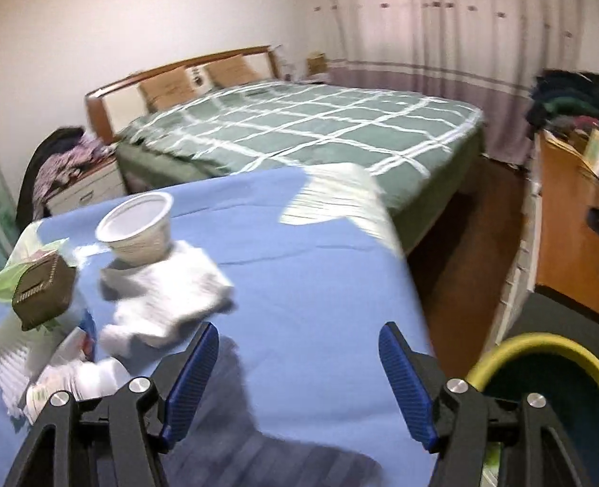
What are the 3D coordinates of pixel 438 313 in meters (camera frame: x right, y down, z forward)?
(0.625, 0.309, 1.184)

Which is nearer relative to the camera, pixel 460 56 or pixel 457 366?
pixel 457 366

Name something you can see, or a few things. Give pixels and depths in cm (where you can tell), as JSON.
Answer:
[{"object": "green checked cover", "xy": [301, 128], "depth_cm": 127.0}, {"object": "blue-covered table", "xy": [301, 248], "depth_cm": 28.8}, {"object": "small brown box", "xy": [44, 293]}, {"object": "wooden desk", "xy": [577, 209]}, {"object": "yellow-rimmed bin", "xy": [553, 400]}, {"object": "green bag", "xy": [10, 276]}]

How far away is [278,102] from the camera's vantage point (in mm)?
1903

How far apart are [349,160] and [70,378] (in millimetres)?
891

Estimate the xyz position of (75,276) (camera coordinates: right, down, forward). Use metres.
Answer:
(-0.213, 0.029, 0.217)

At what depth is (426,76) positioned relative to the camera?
2.310 m

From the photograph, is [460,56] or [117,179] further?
[460,56]

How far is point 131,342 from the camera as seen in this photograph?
0.696 feet

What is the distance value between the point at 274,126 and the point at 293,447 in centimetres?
140.3

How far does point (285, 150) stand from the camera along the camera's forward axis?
1.024 metres

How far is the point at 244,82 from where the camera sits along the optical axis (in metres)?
2.364

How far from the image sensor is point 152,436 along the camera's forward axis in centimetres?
5.5

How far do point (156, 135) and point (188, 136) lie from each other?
0.345m

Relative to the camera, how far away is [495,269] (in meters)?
1.333

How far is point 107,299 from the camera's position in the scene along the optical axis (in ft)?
0.844

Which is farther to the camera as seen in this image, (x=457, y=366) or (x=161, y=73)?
(x=161, y=73)

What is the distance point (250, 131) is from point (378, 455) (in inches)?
55.17
